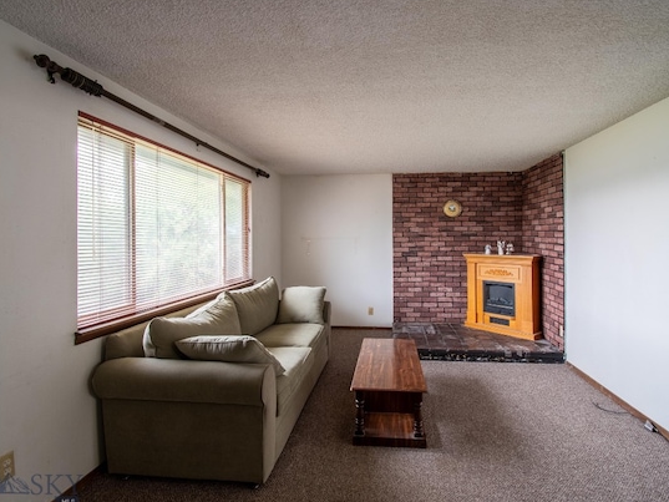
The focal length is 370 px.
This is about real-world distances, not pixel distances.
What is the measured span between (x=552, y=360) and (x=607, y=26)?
11.2 feet

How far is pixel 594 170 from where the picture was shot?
11.4 feet

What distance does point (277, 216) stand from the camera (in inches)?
217

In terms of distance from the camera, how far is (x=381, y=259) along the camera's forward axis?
5501mm

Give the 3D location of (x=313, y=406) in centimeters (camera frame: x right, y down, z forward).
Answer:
(-17, 124, 298)

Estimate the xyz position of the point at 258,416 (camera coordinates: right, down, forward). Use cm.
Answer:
(-40, 86, 193)

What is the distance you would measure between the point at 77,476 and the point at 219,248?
222 cm

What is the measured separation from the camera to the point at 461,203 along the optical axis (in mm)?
5377

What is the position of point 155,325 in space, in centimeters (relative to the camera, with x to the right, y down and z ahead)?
(-103, 43, 212)

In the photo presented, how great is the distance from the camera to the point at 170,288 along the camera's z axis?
292 cm

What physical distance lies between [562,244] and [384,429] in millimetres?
2957

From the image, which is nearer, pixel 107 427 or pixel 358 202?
pixel 107 427

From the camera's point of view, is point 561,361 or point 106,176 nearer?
point 106,176

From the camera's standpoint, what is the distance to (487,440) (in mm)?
2471

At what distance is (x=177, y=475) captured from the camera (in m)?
2.00

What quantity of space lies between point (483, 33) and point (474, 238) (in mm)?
3935

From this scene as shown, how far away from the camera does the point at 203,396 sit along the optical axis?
1.92m

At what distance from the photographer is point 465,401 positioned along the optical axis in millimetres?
3070

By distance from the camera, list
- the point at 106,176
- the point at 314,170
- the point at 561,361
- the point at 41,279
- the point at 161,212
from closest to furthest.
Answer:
the point at 41,279
the point at 106,176
the point at 161,212
the point at 561,361
the point at 314,170

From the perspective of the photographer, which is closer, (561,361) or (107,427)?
(107,427)

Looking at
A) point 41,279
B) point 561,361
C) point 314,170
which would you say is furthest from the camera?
point 314,170

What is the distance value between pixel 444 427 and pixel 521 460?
1.72ft

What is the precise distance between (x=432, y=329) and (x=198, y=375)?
365cm
